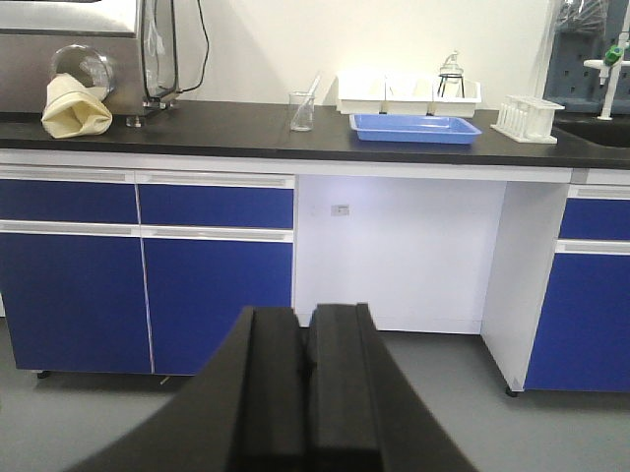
Between point (453,189) and point (253,202), how far is it (metres)?
Answer: About 0.69 metres apart.
Looking at this photo, is point (466,49) farther from the camera than point (521,203)?
Answer: yes
How far does point (115,435) lie from the point of view of this shot (metres)?
Answer: Depth: 1.28 metres.
Calculate the distance from point (466,49) to point (115,435). In metres, please.
Answer: About 1.65 metres apart.
